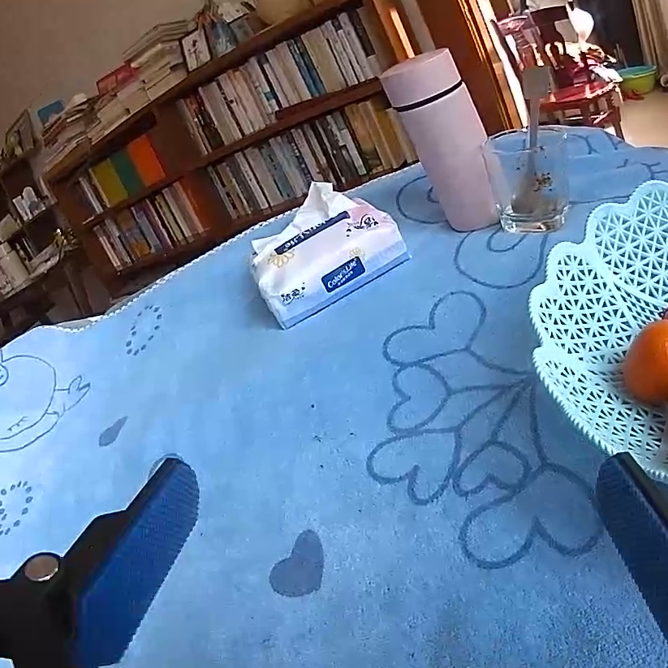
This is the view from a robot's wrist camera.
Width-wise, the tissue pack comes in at 0.122 m.
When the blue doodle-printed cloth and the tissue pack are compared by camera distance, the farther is the tissue pack.
